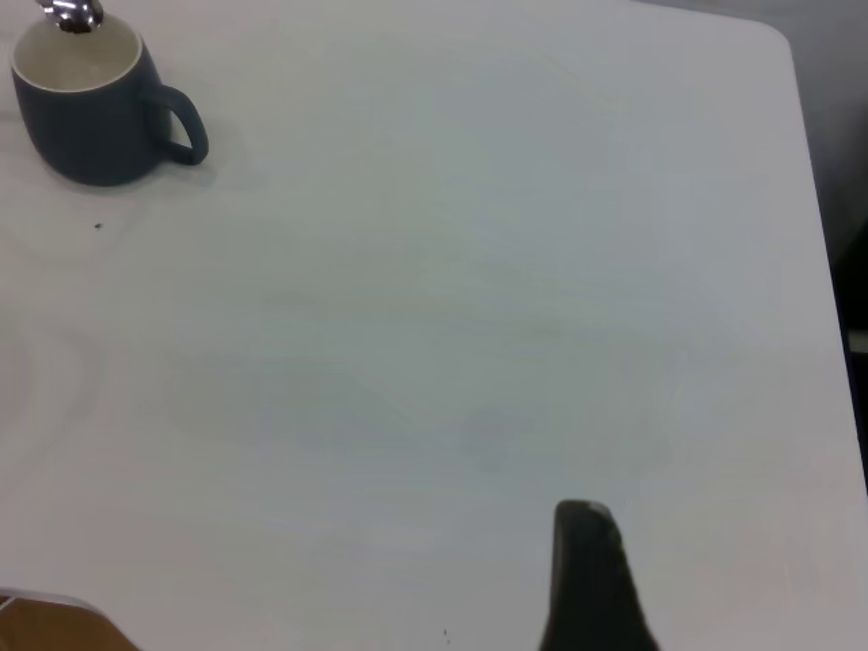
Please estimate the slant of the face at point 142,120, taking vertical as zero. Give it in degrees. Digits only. 2
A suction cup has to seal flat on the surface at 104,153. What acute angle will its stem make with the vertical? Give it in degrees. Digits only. 90
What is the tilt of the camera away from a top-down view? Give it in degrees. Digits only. 31
